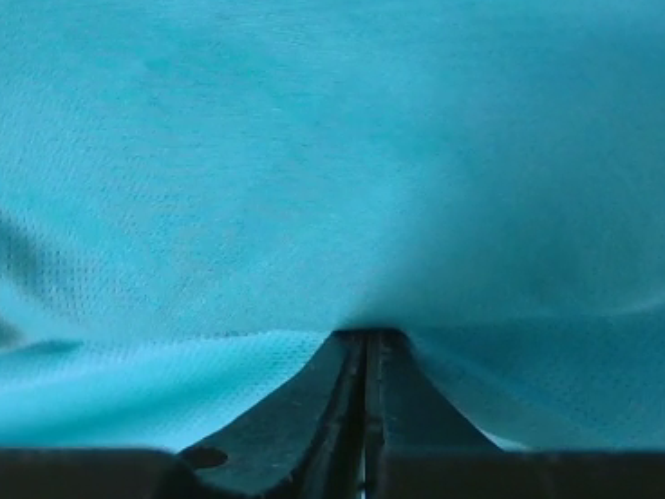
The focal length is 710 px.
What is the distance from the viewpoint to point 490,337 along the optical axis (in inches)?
5.33

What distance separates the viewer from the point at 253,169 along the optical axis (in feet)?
0.416

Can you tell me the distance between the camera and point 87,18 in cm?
12.0

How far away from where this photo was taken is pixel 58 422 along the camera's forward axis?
17.8 cm

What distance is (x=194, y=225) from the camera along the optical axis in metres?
0.135

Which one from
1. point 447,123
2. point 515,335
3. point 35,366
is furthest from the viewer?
point 35,366

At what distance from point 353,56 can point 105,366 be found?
94mm

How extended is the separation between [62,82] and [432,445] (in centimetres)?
9.0

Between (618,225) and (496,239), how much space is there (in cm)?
2.1

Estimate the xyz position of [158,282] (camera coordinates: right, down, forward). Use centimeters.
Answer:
(-3.4, 0.7, 14.3)

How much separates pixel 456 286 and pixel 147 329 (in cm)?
6.6

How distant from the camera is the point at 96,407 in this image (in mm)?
170

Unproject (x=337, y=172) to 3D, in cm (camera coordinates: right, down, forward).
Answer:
(0.1, -1.3, 12.3)

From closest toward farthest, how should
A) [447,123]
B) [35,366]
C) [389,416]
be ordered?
1. [389,416]
2. [447,123]
3. [35,366]

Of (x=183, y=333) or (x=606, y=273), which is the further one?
(x=183, y=333)

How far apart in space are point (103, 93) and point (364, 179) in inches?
1.87

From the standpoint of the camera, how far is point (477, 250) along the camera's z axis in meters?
0.124

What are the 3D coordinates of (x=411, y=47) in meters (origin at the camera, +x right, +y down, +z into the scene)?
(0.012, -0.031, 0.109)

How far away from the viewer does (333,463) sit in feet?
0.250

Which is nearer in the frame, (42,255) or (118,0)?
(118,0)

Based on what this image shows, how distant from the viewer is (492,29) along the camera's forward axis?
0.105m

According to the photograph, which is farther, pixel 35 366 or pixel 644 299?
pixel 35 366

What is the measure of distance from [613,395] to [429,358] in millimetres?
36
